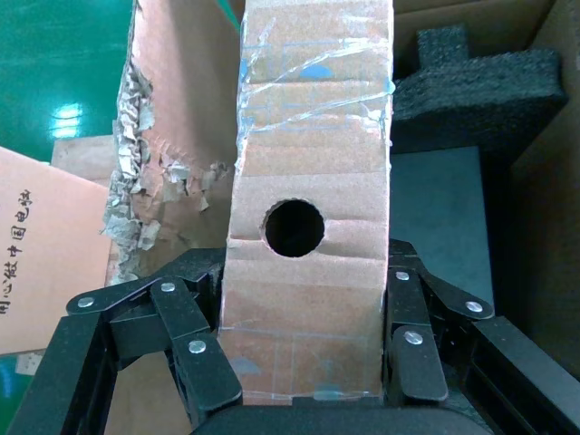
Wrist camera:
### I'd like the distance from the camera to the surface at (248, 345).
Close to 12.4 cm.

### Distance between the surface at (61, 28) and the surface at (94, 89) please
It's about 29.4 cm.

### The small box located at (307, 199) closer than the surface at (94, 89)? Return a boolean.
true

